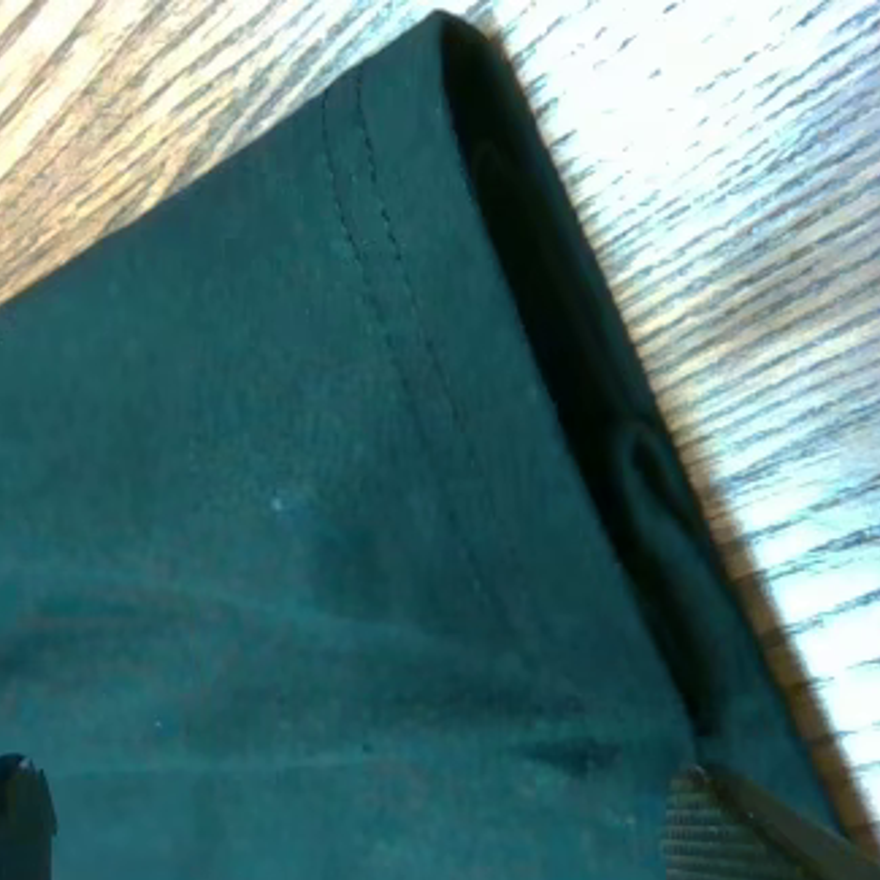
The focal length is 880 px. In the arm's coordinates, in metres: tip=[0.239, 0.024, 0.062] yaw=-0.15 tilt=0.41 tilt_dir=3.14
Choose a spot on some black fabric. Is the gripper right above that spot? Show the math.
Black fabric: pixel (426, 610)
Spot straight below the gripper: (522, 505)
Offset right in the picture ≈ -0.014 m
Offset up in the picture ≈ -0.020 m
Picture right, in the arm's axes = (cos(yaw), sin(yaw)) = (cos(-0.15), sin(-0.15)) = (0.989, -0.149)
Picture up, in the arm's axes = (-sin(yaw), cos(yaw)) = (0.149, 0.989)
Move = offset right × picture right + offset up × picture up = -0.014 × (0.989, -0.149) + (-0.020) × (0.149, 0.989) = (-0.017, -0.018) m
Goal = tip + move = (0.239, 0.024) + (-0.017, -0.018) = (0.222, 0.006) m
Distance to move = √((-0.017)² + (-0.018)²) = 0.025 m
Lined up (within 0.02 m)? 0.025 ≥ 0.02, so no
